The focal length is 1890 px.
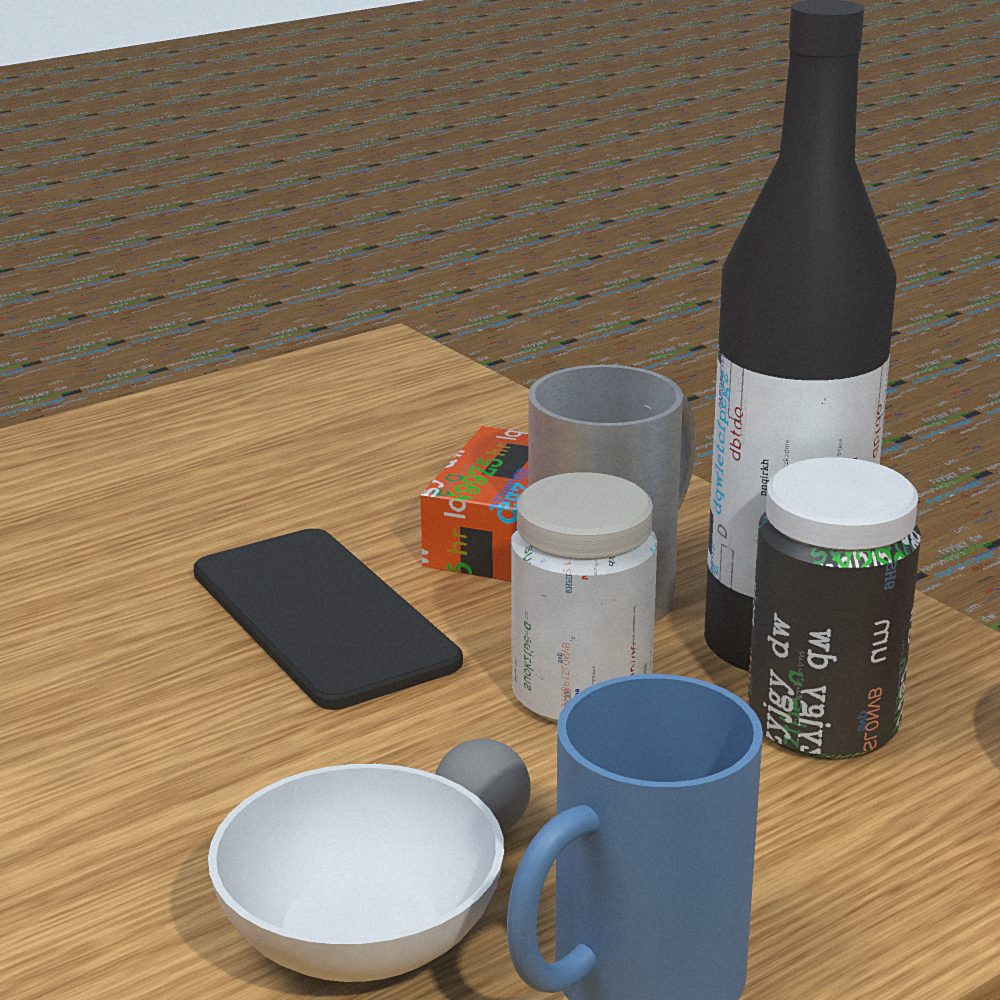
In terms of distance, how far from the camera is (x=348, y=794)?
2.466ft

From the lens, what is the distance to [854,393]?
821 millimetres

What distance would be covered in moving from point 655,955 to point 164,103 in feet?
14.729

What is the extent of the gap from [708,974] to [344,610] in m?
0.320

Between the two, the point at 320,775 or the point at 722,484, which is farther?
the point at 722,484

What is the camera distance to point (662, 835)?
2.069 feet

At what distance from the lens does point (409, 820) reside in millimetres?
749

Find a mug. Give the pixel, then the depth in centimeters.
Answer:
(646, 845), 63.3 centimeters

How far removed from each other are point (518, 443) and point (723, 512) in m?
0.178

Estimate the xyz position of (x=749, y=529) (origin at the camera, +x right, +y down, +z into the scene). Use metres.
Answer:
(0.113, 0.013, 0.855)

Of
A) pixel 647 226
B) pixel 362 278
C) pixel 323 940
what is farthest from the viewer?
pixel 647 226

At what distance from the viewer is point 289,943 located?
659 millimetres

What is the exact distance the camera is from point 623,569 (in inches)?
31.83

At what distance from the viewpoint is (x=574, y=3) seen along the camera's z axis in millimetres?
5953

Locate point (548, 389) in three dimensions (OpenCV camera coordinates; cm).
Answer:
(2.4, -5.4, 92.3)

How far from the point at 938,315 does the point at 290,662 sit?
279.6cm

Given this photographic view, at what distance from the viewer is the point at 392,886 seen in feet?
2.421

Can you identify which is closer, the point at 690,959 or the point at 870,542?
the point at 690,959
